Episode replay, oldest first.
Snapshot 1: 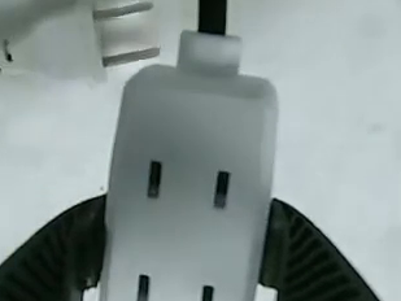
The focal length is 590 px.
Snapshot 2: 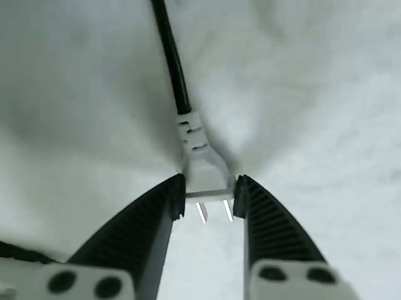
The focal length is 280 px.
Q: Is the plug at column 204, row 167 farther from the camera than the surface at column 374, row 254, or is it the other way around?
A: the surface at column 374, row 254
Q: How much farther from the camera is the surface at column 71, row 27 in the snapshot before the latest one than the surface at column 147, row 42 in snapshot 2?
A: 6.3 centimetres
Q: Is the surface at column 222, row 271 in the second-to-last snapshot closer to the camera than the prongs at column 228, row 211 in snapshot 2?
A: yes
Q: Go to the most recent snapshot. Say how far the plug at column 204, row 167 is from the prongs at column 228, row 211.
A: 3.2 centimetres
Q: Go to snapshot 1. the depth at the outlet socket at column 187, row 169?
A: 11.4 centimetres
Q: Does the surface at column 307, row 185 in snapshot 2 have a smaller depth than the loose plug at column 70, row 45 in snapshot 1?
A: yes
